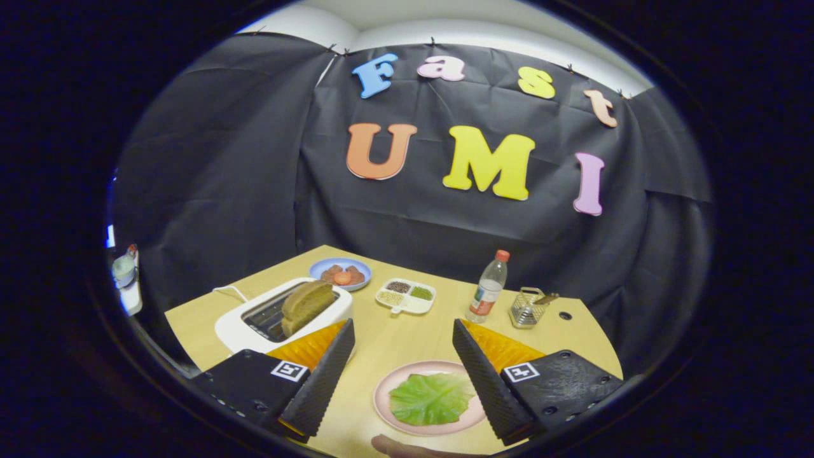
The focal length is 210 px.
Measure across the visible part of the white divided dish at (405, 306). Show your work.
True span ~ 16.6 cm
Edges: (376, 291), (433, 303)
Apparent span = sqrt((433 - 376)**2 + (303 - 291)**2) = 58 px
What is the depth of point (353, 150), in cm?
84.5
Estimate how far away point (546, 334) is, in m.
0.410
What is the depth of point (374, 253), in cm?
90.8
